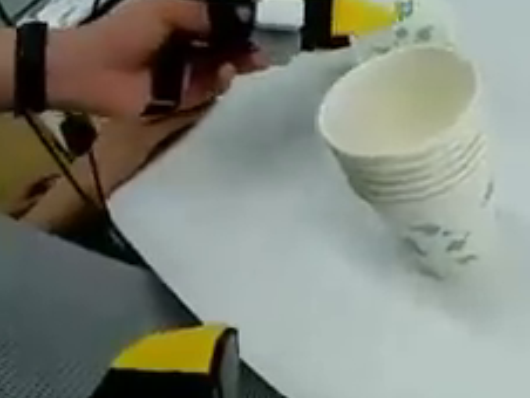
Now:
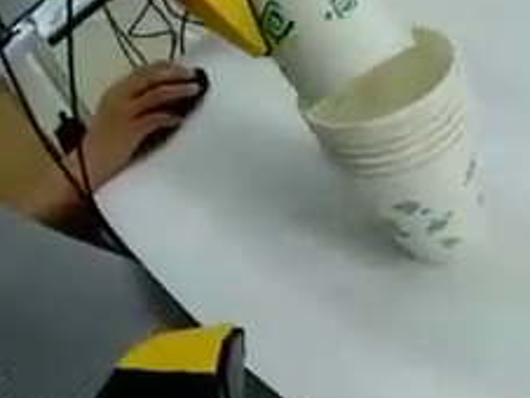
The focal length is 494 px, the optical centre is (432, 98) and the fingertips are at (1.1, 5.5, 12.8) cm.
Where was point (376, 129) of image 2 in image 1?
[396, 159]
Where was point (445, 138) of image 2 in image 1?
[465, 166]
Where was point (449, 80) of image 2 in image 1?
[469, 111]
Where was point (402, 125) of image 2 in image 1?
[422, 155]
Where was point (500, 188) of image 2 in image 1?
[513, 198]
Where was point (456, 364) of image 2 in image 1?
[471, 379]
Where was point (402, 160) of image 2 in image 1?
[421, 188]
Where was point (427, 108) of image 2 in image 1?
[449, 140]
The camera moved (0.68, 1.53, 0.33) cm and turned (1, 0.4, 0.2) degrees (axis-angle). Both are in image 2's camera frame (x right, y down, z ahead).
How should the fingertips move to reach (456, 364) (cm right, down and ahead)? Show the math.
Same point in image 1: (471, 379)
Lens distortion: too large to triangulate
Estimated depth ≈ 21.1 cm
Right of the camera ≈ 1.1 cm
Down from the camera ≈ 12.7 cm
Offset = (right, down, depth) − fingertips = (1.1, 12.7, 21.1) − (1.1, 5.5, 12.8) = (0.0, 7.2, 8.3) cm
Would the fingertips close on that exact spot? no
